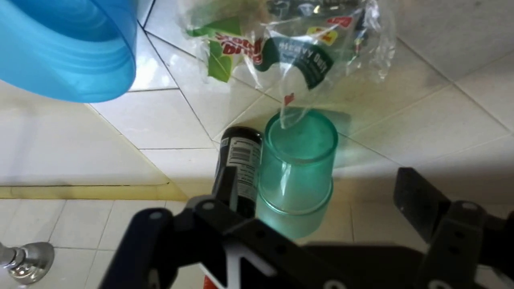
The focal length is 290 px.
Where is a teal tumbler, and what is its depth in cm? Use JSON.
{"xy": [298, 147], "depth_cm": 26.0}
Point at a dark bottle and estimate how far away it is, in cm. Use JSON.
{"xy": [241, 139], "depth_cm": 30.1}
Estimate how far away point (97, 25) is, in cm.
21.3
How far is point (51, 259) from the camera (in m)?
0.506
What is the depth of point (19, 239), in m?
0.540
